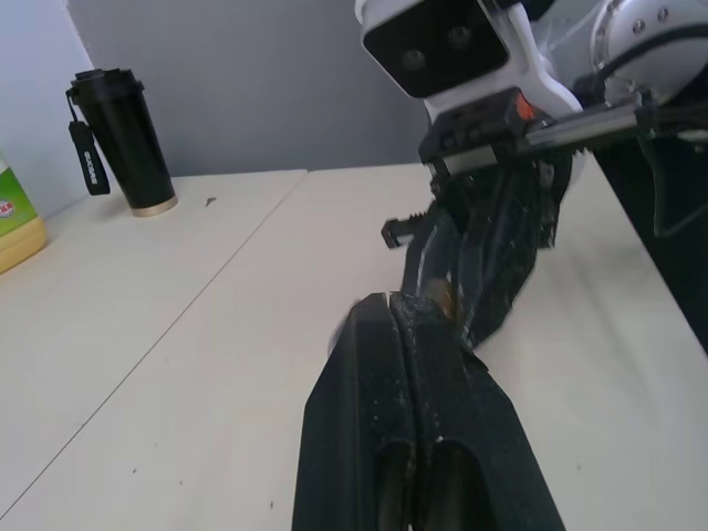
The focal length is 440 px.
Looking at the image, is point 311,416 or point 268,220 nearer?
point 311,416

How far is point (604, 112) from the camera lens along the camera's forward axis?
13.7 cm

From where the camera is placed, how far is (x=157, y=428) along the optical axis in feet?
0.92

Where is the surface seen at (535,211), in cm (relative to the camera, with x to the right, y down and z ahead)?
(6.3, -2.0, 15.0)

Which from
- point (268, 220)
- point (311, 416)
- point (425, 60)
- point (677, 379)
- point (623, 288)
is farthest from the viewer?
point (268, 220)

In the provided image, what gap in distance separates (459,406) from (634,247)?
37.9cm

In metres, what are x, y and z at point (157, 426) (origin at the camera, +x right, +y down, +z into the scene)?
(-0.127, 0.102, 0.283)

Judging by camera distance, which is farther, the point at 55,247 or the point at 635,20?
the point at 55,247

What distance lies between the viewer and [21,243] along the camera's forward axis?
550 millimetres

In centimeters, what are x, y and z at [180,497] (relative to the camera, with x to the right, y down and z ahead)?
(-9.3, 12.4, 23.7)

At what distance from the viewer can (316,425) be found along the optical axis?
65 millimetres

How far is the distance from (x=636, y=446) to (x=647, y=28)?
0.677 feet

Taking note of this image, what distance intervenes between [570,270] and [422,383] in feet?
1.09

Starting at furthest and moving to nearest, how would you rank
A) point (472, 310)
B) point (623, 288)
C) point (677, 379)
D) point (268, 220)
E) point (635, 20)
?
point (268, 220) > point (623, 288) > point (677, 379) > point (635, 20) > point (472, 310)

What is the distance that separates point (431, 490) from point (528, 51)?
0.489 ft

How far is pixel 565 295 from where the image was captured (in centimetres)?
32.7

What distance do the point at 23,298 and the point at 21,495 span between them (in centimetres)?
29.4

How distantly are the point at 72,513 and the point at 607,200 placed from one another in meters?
0.50

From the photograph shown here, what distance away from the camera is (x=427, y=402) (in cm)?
6.2

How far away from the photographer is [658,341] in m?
0.28

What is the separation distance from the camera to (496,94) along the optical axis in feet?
0.53

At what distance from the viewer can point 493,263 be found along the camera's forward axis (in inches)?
4.96
